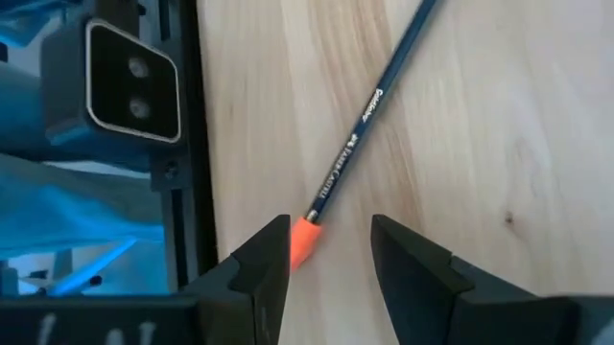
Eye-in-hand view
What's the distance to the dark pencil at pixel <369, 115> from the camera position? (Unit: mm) 129 millimeters
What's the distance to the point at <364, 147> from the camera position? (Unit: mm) 132 millimeters
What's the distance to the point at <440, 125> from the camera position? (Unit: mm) 123 millimeters
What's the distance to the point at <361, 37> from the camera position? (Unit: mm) 137 millimeters
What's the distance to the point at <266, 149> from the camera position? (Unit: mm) 147 millimeters
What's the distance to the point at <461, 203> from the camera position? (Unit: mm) 118 millimeters
